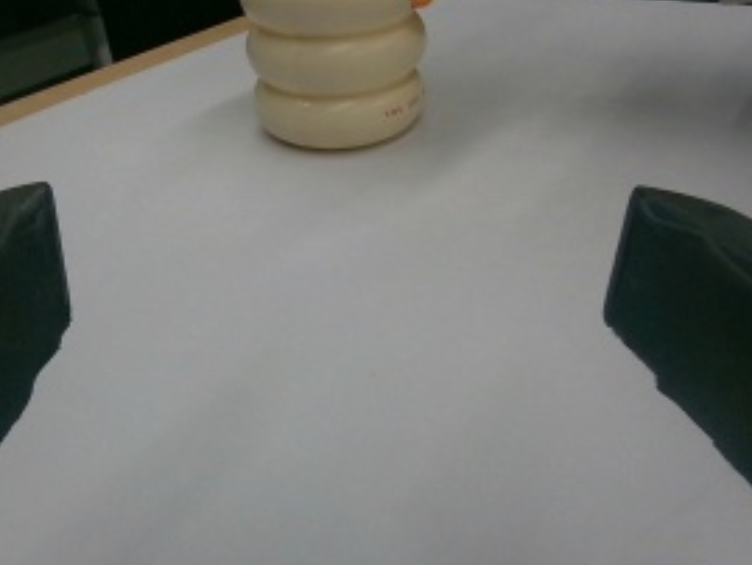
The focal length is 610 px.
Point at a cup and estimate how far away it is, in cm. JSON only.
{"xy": [336, 40], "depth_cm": 31.4}
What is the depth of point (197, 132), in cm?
39.8
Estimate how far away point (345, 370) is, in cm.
21.4
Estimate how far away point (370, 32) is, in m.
0.313
